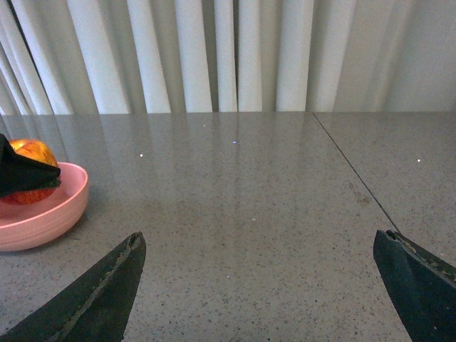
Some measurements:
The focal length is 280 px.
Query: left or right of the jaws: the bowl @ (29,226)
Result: Left, as far as I can tell.
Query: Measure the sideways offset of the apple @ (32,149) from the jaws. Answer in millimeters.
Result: It comes to 218 mm left.
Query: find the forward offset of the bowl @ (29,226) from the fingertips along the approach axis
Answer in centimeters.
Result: Still 13.3 cm.
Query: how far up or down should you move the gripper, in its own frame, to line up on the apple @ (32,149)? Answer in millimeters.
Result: The gripper should go 58 mm down.
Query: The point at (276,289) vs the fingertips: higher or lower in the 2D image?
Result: The point at (276,289) is lower in the 2D image.
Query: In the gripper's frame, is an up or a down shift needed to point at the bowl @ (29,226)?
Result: It's down in the gripper's frame.
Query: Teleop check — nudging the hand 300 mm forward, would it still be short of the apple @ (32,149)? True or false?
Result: False
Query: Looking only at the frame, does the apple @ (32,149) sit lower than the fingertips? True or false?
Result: False.
